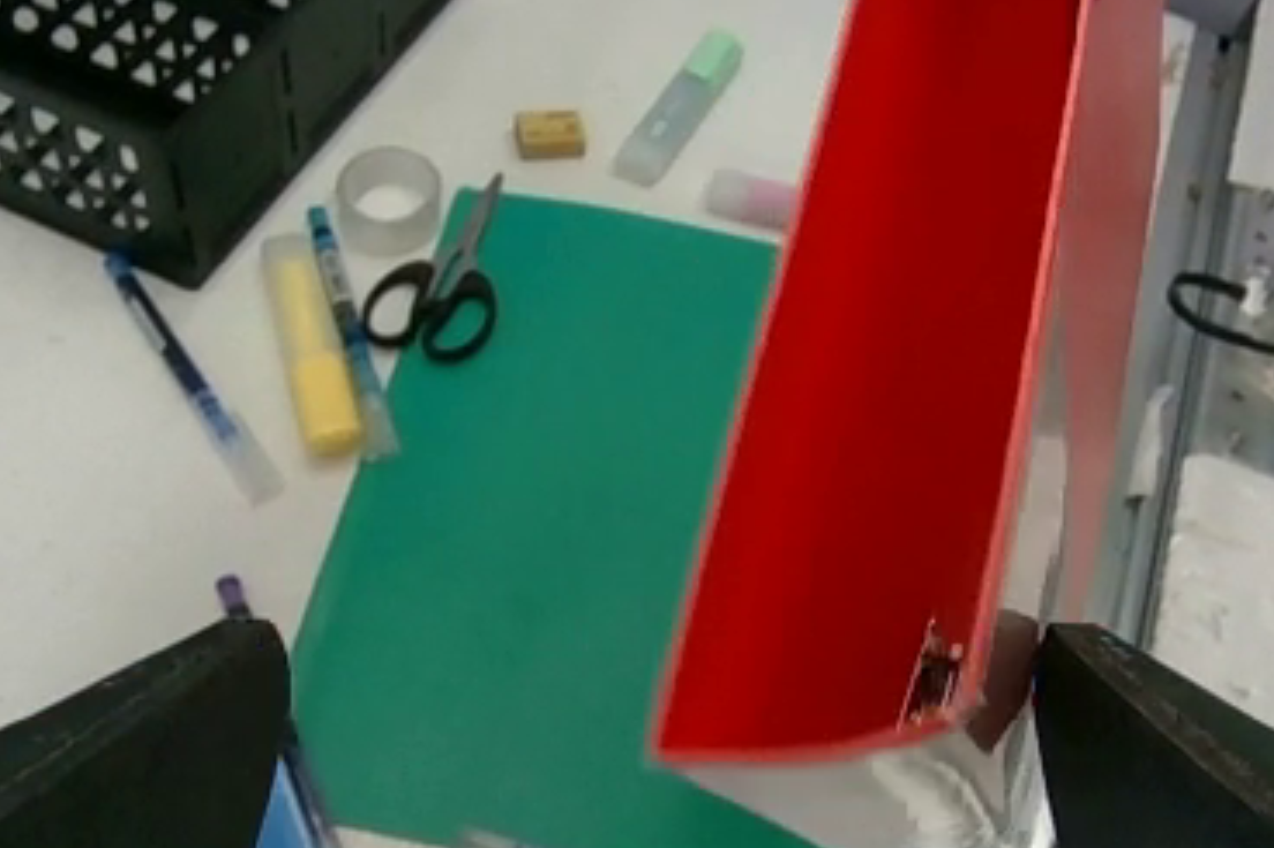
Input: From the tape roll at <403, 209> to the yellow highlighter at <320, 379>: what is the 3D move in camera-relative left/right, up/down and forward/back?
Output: left 0.018 meters, down 0.086 meters and back 0.072 meters
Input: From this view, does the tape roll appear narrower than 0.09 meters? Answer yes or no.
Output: yes
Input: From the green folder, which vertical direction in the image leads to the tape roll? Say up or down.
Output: up
